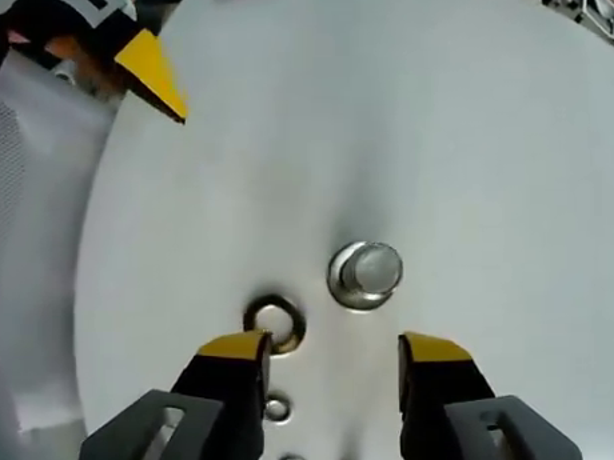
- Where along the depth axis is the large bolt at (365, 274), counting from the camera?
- 8.9cm
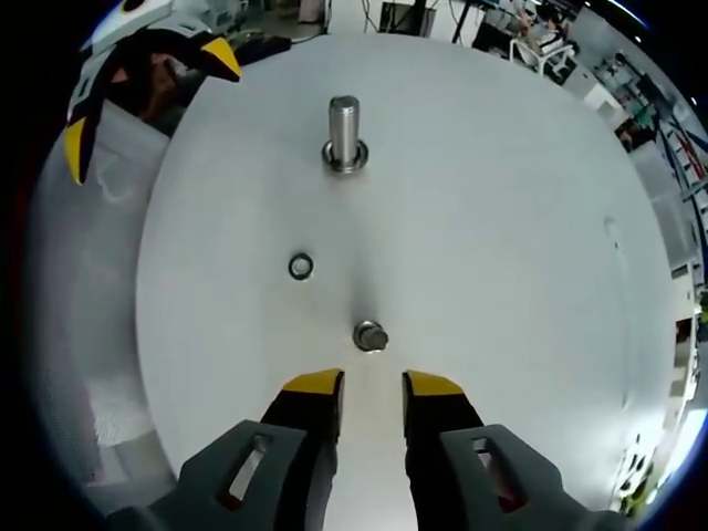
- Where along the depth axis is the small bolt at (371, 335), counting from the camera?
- 13.6cm
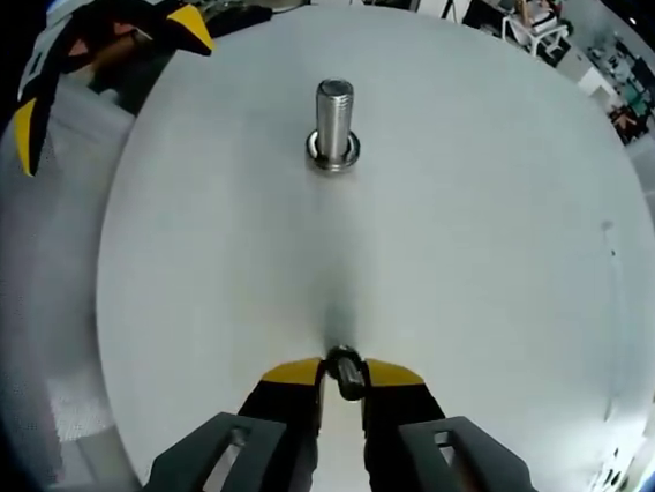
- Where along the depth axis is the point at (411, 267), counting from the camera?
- 14.7cm
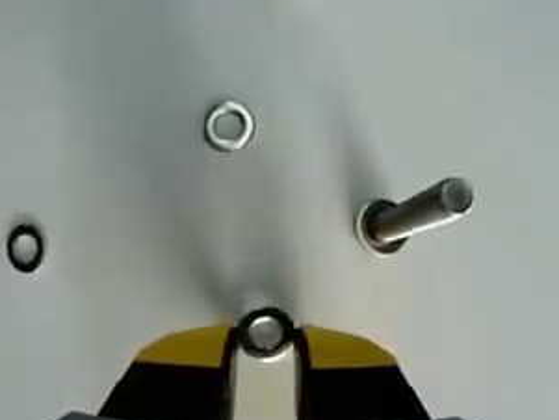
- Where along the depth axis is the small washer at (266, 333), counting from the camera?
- 12.8cm
